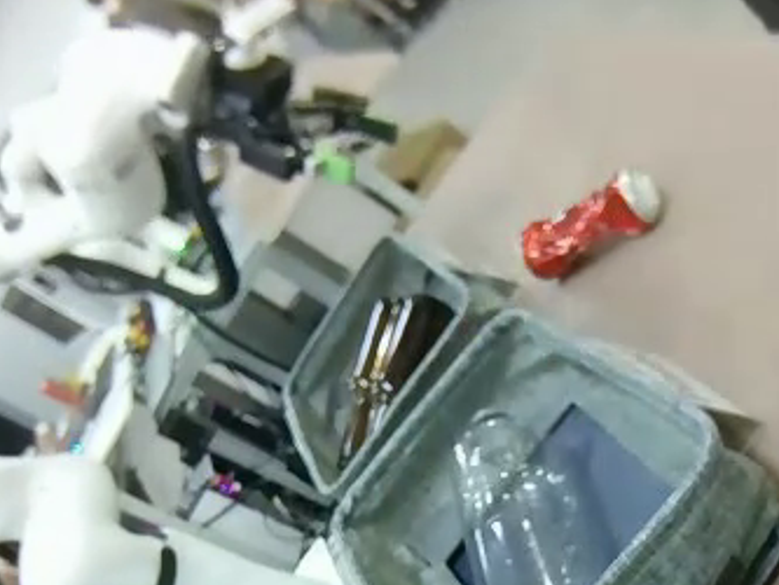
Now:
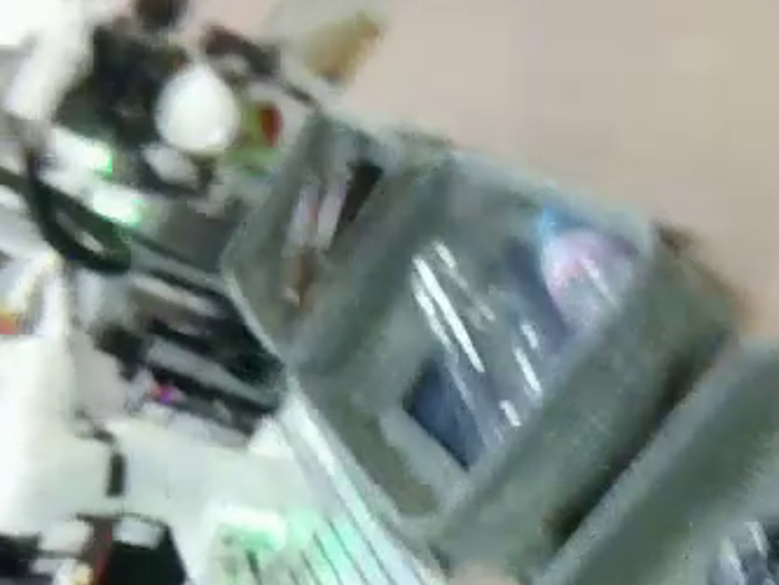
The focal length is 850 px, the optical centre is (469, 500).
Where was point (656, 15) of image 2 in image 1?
[739, 170]
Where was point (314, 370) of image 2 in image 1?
[358, 520]
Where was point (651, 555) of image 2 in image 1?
out of view
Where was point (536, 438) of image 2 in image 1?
out of view
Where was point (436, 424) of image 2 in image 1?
out of view
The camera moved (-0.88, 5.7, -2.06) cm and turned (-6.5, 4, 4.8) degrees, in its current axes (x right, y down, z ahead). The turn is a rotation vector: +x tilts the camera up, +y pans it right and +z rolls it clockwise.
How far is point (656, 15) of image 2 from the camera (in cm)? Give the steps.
In image 1: (739, 170)
Lens distortion: too large to triangulate
Depth by eye ~ 61.5 cm
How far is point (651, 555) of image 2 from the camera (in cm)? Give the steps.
In image 1: out of view, so can't triangulate
Depth by eye ~ 45.5 cm
